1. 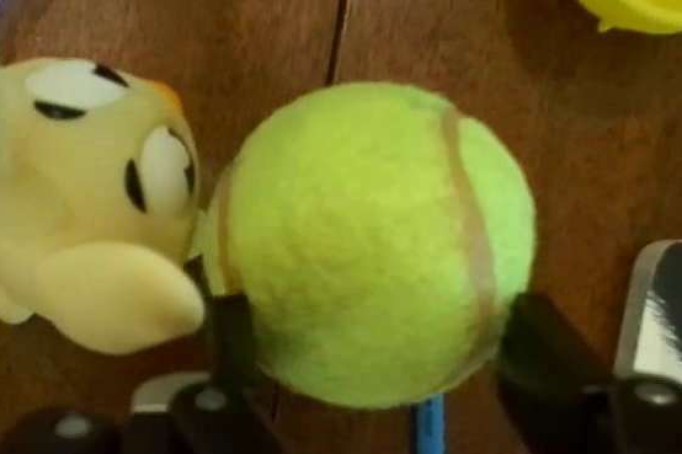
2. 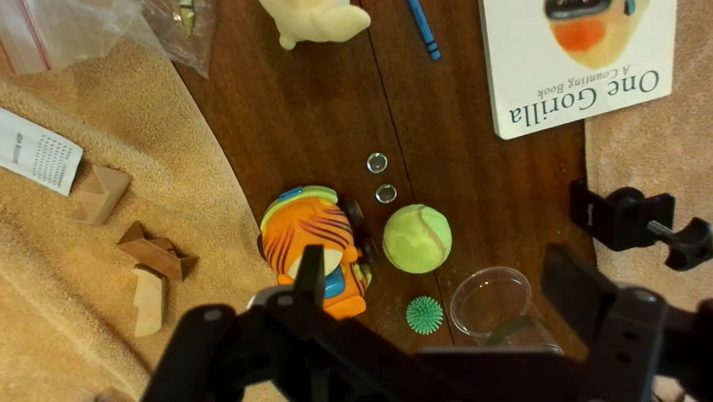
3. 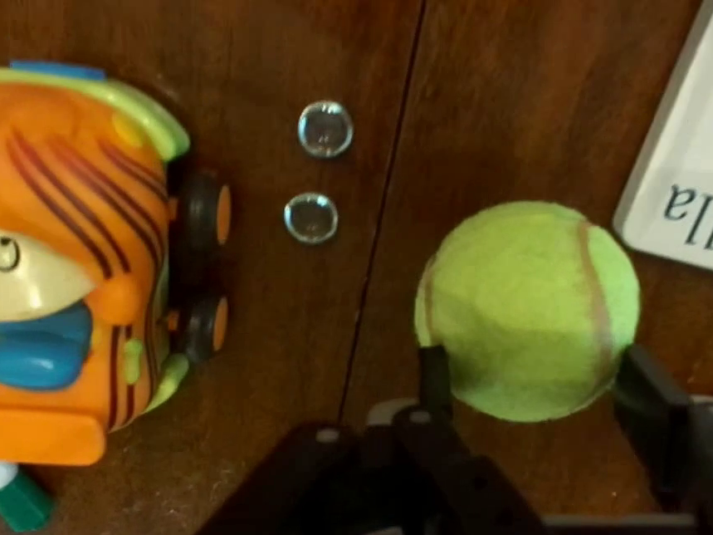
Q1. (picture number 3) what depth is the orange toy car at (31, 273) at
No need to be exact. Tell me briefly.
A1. Approximately 16 cm.

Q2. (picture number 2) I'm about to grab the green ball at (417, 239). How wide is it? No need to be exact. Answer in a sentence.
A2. It's about 6 cm across.

